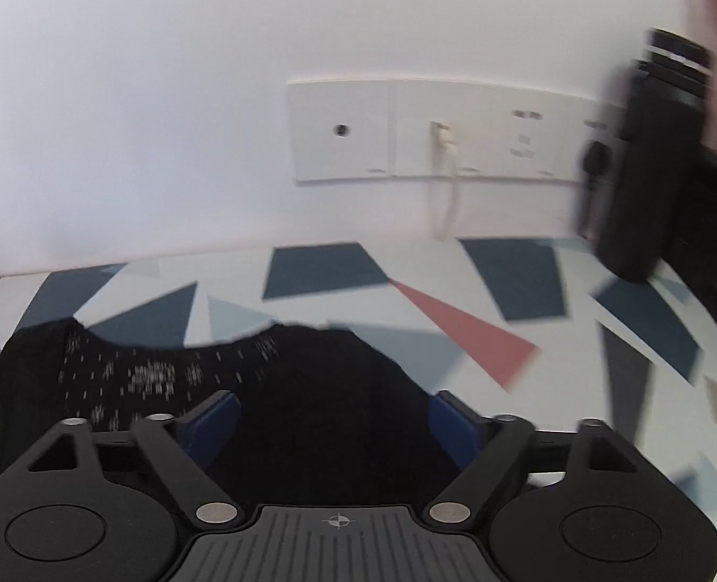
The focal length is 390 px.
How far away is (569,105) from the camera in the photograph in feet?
1.032

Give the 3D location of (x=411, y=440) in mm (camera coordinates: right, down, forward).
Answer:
(29, 81, 206)

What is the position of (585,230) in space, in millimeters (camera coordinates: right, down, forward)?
(257, -69, 396)

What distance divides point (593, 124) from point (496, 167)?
4.72 inches

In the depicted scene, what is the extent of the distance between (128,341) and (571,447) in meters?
0.305

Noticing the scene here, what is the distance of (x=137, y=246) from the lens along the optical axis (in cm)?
36.6

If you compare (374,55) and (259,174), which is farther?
(259,174)

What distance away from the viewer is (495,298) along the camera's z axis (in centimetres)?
31.9

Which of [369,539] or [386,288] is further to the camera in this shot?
[386,288]

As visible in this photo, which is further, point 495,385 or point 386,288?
point 386,288

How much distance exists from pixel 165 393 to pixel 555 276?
338mm

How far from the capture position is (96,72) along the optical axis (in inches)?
10.04

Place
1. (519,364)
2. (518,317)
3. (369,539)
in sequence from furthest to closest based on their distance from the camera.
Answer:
(518,317), (519,364), (369,539)

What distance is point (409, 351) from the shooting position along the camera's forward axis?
275mm

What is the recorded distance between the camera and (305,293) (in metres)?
0.322

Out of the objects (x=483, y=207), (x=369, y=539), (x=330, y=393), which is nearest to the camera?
(x=369, y=539)

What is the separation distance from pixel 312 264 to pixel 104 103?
0.246 metres

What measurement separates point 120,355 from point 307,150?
0.226m

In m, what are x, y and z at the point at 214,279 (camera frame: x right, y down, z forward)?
(-0.127, -0.011, 0.337)

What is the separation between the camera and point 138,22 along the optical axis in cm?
23.7

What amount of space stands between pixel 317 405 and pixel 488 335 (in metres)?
0.139

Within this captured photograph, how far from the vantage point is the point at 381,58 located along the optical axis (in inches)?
11.26

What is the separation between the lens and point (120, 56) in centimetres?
25.2
